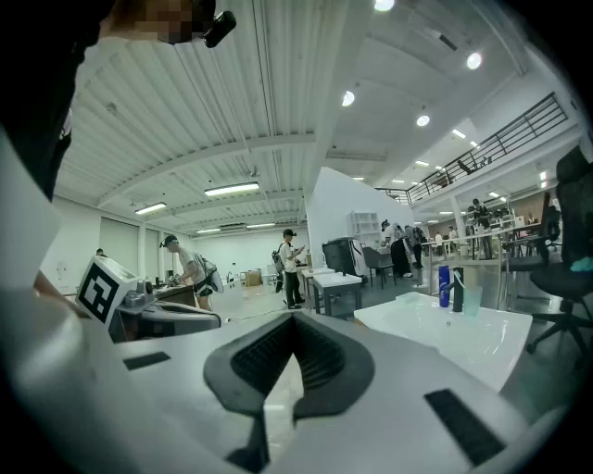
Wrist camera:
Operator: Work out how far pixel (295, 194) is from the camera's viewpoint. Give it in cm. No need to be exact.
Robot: 352
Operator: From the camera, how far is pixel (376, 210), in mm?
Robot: 3902
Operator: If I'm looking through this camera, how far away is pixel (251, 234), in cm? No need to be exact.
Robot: 455
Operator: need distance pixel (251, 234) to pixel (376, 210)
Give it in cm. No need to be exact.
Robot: 409
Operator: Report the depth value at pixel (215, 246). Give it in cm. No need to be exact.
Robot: 441
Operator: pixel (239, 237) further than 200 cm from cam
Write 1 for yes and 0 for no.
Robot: 1
